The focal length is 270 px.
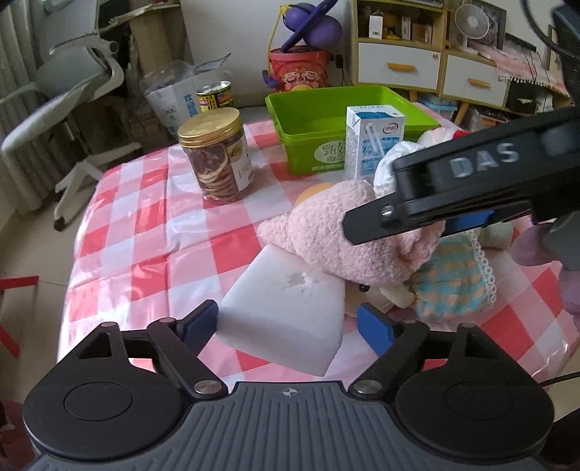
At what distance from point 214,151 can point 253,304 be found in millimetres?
219

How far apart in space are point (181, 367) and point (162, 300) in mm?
226

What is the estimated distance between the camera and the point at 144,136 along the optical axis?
1.153 metres

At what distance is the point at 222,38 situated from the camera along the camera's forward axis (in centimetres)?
103.3

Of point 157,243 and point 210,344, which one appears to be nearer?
point 210,344

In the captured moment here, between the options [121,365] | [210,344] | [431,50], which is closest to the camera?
[121,365]

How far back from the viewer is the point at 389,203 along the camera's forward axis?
0.347 feet

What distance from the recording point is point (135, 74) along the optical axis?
2.906 feet

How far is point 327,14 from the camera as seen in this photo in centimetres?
89.3

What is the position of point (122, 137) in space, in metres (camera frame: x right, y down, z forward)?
(-0.978, -0.632, 1.281)

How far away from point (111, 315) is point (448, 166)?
0.330m

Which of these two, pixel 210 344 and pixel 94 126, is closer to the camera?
pixel 210 344

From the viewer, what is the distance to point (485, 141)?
0.181 feet

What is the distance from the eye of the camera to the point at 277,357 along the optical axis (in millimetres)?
139

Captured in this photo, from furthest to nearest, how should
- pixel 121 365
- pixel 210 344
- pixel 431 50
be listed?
pixel 431 50 → pixel 210 344 → pixel 121 365

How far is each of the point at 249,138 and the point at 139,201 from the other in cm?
22.3

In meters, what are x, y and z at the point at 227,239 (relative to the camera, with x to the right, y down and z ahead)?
(-0.072, -0.006, 0.312)

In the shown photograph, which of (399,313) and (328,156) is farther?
(328,156)

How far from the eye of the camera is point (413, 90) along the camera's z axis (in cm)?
96.6

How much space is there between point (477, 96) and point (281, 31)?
0.938 metres

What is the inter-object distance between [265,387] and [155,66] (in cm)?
142.8

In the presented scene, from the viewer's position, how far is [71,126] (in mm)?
1052

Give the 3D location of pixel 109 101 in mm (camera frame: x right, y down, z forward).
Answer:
(-1058, -845, 1168)
